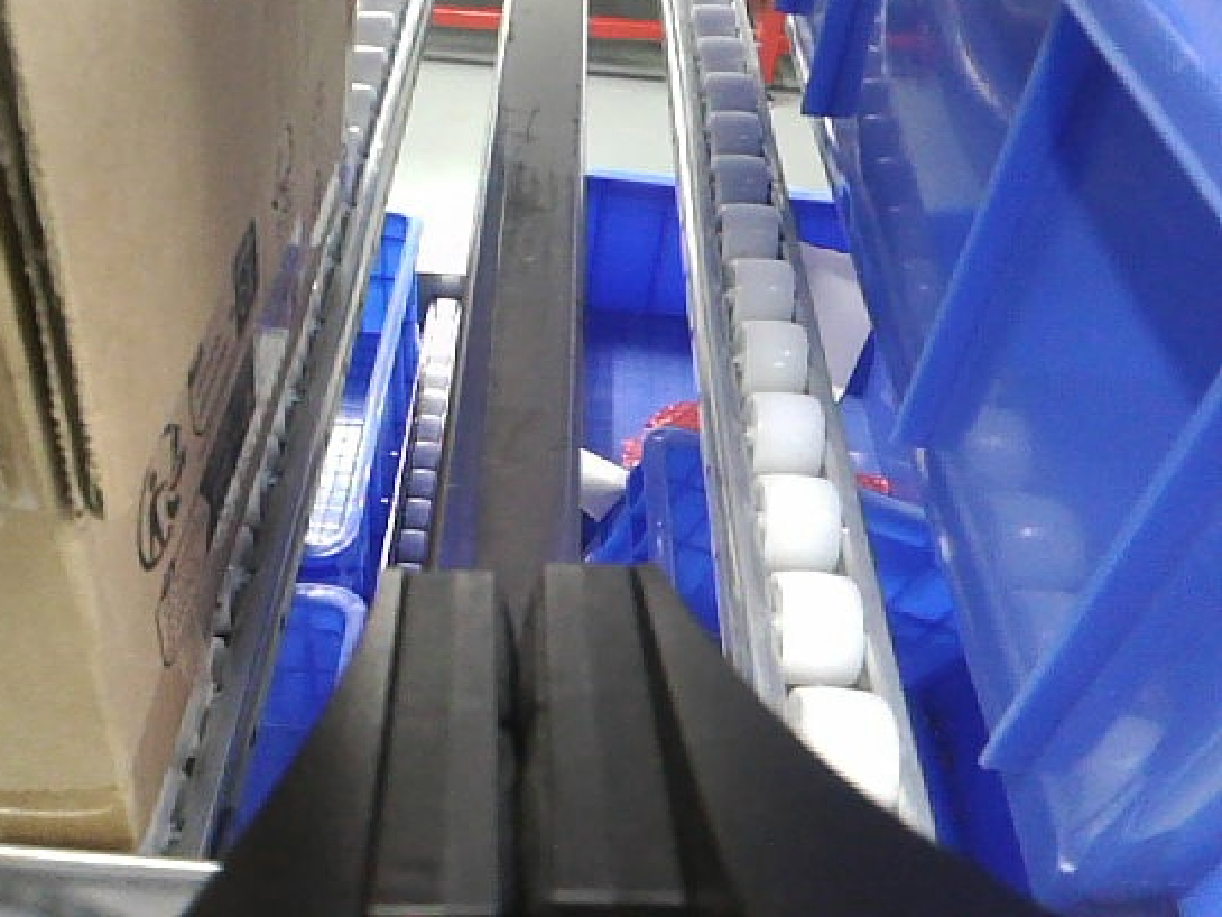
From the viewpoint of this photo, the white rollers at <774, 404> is 37.3 cm away.
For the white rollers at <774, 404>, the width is 2.4 cm.
